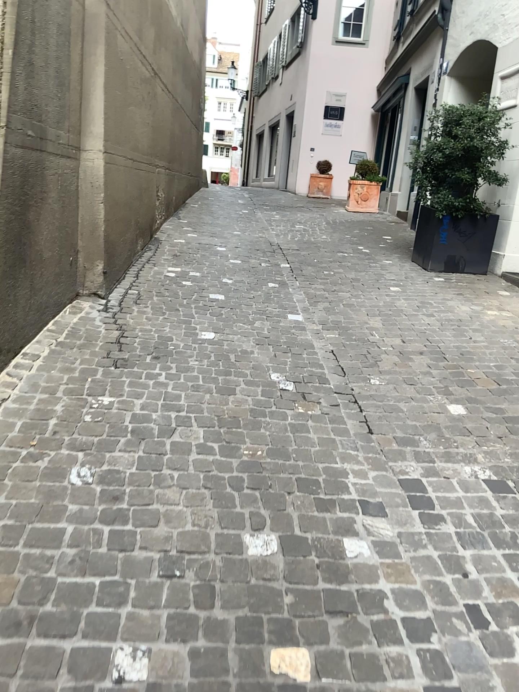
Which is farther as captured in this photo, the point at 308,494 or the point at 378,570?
the point at 308,494

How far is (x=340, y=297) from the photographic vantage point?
474 cm

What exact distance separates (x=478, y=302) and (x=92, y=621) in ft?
13.5

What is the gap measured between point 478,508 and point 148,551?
1255 millimetres

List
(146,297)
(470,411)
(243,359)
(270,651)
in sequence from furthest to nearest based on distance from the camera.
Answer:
1. (146,297)
2. (243,359)
3. (470,411)
4. (270,651)

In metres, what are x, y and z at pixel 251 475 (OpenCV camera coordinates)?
(-0.03, 0.54, 2.26)

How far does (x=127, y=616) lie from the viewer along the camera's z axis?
156 centimetres

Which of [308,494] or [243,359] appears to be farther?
[243,359]

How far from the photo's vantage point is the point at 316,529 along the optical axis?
6.57 ft

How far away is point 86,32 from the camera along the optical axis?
356 cm

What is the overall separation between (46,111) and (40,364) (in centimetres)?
135

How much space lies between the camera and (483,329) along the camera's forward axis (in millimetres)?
4125

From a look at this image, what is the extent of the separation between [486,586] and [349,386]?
4.72 feet

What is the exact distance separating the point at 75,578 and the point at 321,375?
1889 mm

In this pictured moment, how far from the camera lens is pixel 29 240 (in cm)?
296

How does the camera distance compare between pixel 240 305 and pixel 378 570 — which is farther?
pixel 240 305

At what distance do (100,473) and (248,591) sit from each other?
0.75 m

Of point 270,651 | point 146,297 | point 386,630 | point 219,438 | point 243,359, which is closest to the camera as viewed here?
point 270,651

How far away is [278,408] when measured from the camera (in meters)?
2.82

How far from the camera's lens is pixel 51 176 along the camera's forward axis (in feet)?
10.5

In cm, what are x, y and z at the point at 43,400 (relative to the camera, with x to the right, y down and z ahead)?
(-97, 28, 259)

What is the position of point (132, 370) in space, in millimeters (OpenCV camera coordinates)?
(-658, 167, 2998)

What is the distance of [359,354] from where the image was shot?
11.8 feet
